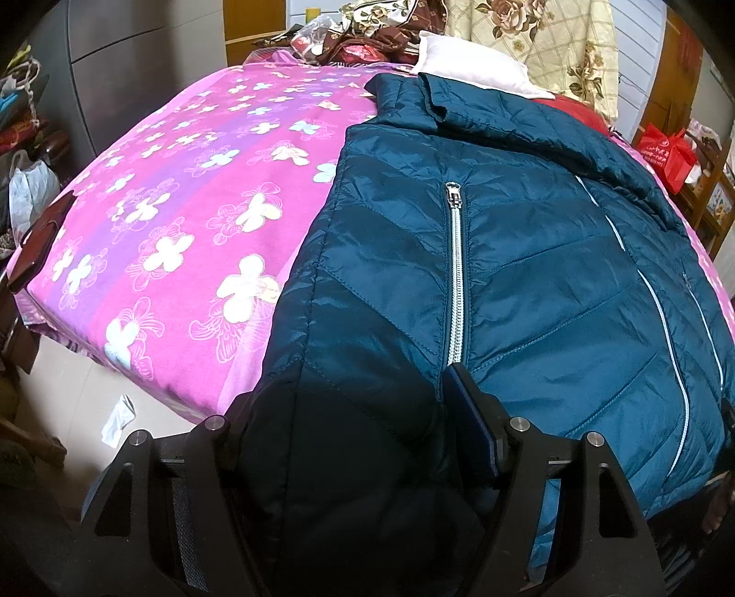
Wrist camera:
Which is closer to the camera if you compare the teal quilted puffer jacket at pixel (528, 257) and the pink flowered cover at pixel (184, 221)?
The teal quilted puffer jacket
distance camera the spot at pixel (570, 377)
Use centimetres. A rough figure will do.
10 cm
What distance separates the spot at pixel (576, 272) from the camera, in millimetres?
137 mm
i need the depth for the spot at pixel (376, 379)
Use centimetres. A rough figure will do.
10 cm
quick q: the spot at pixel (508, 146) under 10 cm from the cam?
Nope
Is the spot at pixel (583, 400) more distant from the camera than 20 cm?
Nope
